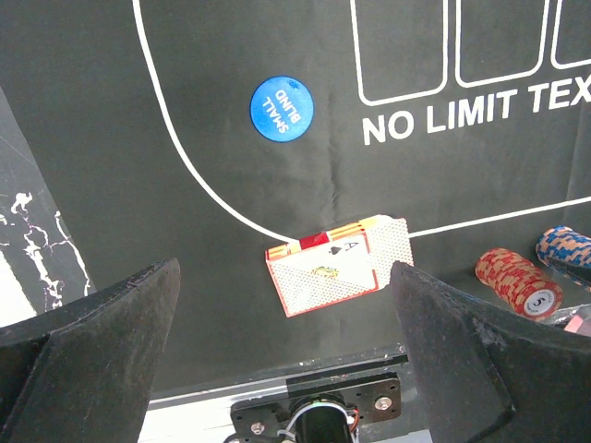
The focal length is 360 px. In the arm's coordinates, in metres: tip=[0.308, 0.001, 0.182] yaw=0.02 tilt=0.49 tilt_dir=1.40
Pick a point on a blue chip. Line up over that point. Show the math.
Blue chip: at (282, 103)
Spot straight below the gripper: (265, 170)
Offset right in the picture: about 0.013 m
Offset up in the picture: about 0.054 m
Picture right, in the arm's axes = (cos(yaw), sin(yaw)) = (cos(0.02), sin(0.02)) = (1.000, 0.020)
Picture up, in the arm's axes = (-sin(yaw), cos(yaw)) = (-0.020, 1.000)
Move = offset right * picture right + offset up * picture up = 0.013 * (1.000, 0.020) + 0.054 * (-0.020, 1.000) = (0.012, 0.054) m
Goal = tip + move = (0.308, 0.001) + (0.012, 0.054) = (0.320, 0.055) m
Distance to move = sqrt(0.012^2 + 0.054^2) = 0.055 m
Lined up to begin with (within 0.02 m)? 0.055 >= 0.02, so no
